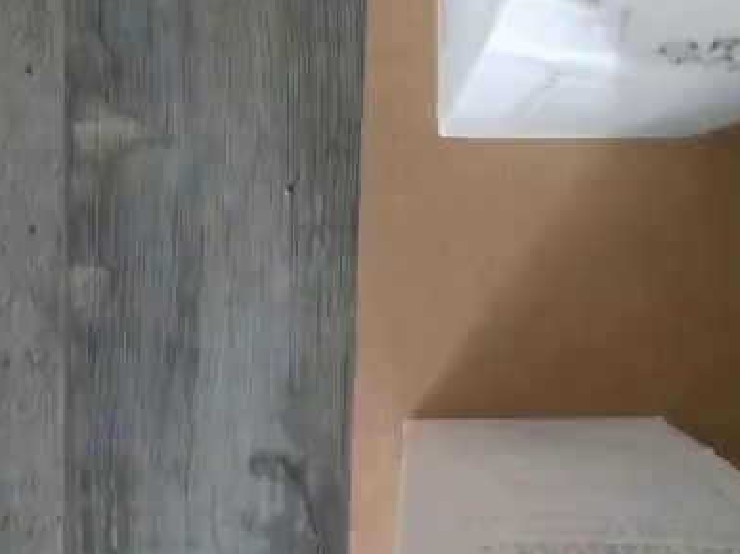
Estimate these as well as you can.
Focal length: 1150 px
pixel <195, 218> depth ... 36.0 cm
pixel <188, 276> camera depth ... 36.1 cm
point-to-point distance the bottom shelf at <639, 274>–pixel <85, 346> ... 17.5 cm
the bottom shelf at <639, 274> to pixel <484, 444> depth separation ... 3.9 cm
